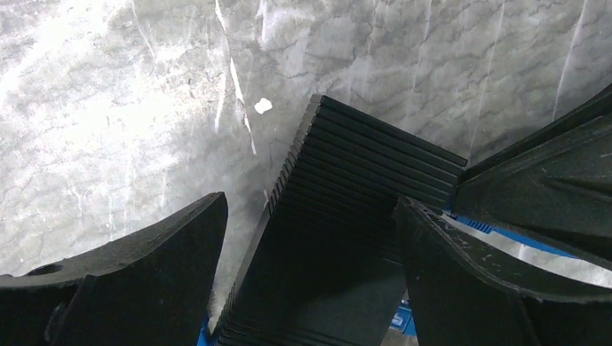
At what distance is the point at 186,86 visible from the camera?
0.161 meters

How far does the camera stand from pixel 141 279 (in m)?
0.085

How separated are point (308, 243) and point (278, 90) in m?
0.066

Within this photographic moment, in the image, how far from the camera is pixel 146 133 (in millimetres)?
163

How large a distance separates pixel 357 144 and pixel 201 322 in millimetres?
81

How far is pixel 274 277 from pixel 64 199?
9.5cm

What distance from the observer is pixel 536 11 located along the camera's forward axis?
6.59 inches

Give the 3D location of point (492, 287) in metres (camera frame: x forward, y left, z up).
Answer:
(0.066, -0.033, -0.020)

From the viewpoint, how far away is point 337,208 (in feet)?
0.483

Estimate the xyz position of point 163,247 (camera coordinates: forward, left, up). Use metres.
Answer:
(0.095, 0.034, -0.018)

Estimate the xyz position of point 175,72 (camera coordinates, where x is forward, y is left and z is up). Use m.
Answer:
(0.159, 0.054, 0.042)

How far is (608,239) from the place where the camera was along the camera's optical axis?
0.443 ft

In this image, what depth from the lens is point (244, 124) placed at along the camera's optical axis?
0.546 feet

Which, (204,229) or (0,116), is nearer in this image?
(204,229)

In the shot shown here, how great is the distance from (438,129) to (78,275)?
0.495 ft

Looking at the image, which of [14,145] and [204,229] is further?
[14,145]

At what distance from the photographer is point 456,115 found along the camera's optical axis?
0.572ft

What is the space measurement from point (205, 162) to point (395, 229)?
3.35 inches

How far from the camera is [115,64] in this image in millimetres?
156

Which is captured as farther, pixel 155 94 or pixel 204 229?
pixel 155 94
